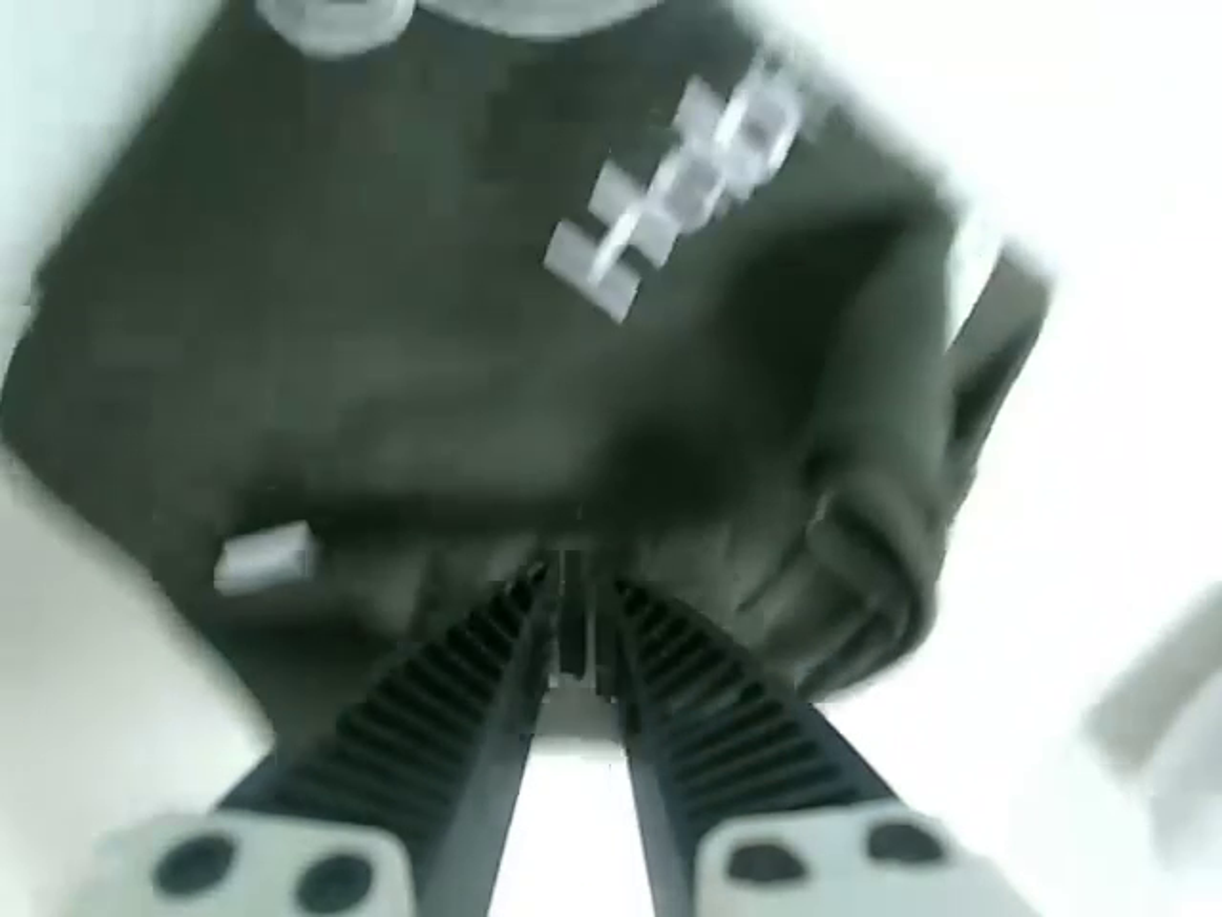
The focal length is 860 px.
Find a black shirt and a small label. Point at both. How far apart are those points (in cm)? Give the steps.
Black shirt: pixel (480, 344), depth ≈ 17.7 cm
Small label: pixel (264, 558), depth ≈ 18.4 cm
Difference in the image plane ≈ 6.5 cm
Depth difference = 18.4 − 17.7 = 0.7 cm
Distance = √(difference in the image plane² + depth difference²) = √(6.5² + 0.7²) = 6.5 cm
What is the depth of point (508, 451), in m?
0.182
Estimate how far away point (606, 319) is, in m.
0.177
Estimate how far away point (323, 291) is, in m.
0.173
